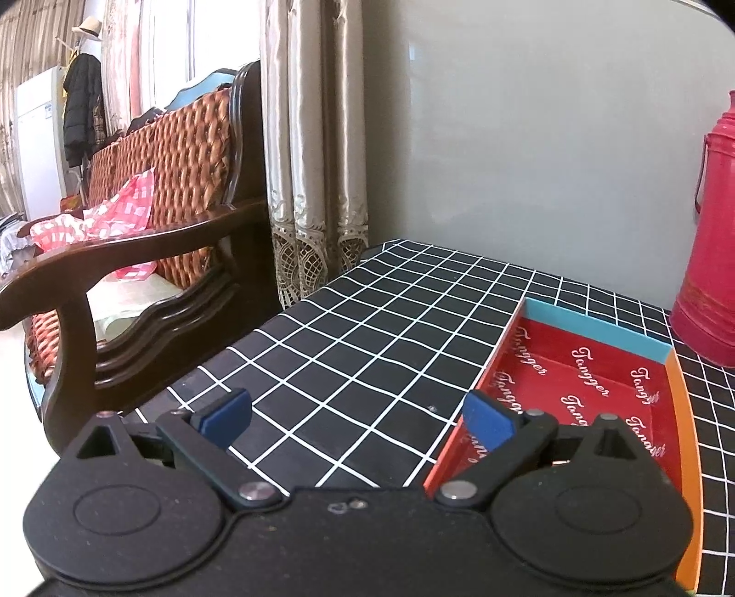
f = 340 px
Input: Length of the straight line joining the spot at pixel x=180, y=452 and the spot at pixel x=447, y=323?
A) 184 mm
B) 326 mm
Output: B) 326 mm
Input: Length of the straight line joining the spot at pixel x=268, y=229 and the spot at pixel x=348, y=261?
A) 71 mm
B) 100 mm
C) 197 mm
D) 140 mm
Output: C) 197 mm
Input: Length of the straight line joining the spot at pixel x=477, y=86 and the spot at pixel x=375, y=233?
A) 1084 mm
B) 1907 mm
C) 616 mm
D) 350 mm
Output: D) 350 mm
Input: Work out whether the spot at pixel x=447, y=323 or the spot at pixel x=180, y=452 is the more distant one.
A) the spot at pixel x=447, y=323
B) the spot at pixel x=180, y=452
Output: A) the spot at pixel x=447, y=323
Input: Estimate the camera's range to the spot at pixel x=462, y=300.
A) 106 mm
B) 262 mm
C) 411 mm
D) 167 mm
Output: C) 411 mm
